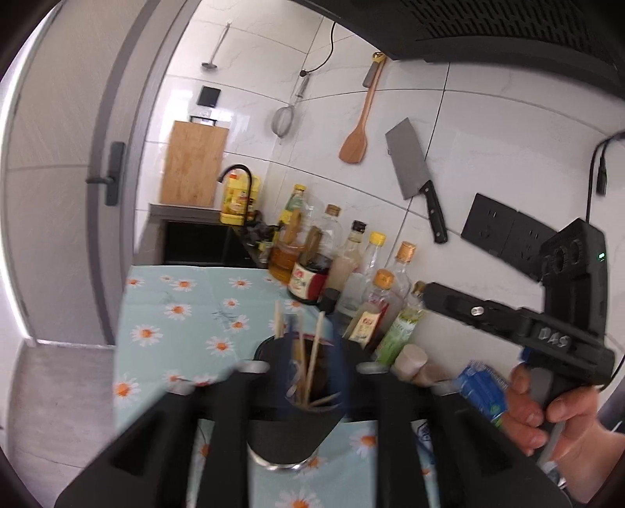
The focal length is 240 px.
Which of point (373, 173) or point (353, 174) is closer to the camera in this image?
point (373, 173)

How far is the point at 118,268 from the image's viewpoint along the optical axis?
0.903 metres

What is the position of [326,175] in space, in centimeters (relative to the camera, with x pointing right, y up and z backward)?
(3.9, 26.9, -72.3)

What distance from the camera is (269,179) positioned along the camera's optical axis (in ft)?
3.535

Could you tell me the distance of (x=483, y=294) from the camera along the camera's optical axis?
34.5 cm

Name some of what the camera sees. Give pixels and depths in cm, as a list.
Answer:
- wooden spatula [355, 141]: 60.1 cm
- cleaver [413, 176]: 45.3 cm

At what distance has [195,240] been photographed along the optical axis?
97.0 centimetres

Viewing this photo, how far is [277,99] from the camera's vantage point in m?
0.933

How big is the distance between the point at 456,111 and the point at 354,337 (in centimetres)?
51.5

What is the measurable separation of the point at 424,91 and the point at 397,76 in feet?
0.383

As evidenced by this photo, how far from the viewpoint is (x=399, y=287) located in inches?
17.32

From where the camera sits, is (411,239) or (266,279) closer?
(411,239)

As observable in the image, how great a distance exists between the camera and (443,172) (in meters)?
0.409

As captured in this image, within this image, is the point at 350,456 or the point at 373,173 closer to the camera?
the point at 350,456

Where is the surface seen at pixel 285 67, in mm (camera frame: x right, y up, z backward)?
(-135, 916, -859)

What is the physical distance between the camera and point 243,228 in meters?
1.003

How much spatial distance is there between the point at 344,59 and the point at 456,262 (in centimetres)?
79.7
